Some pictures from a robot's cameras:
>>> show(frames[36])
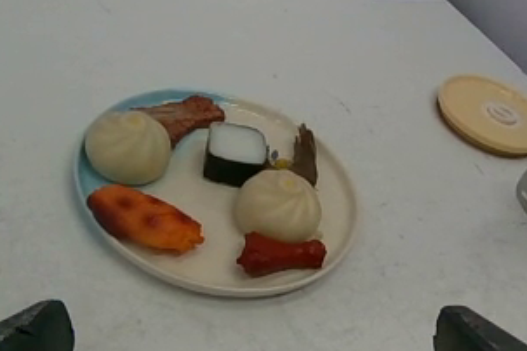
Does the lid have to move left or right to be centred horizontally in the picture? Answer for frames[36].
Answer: left
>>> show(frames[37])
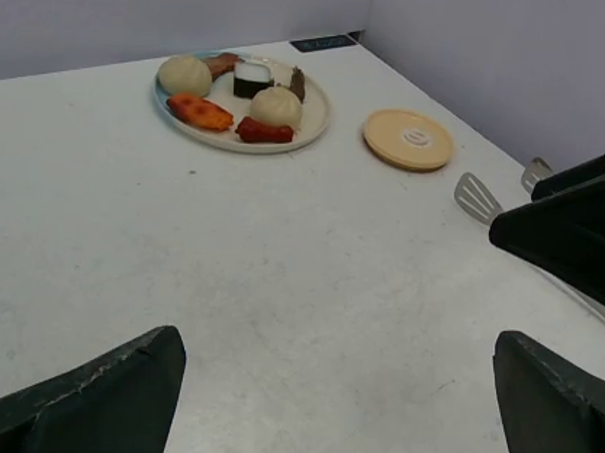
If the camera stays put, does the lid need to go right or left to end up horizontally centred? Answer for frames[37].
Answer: left
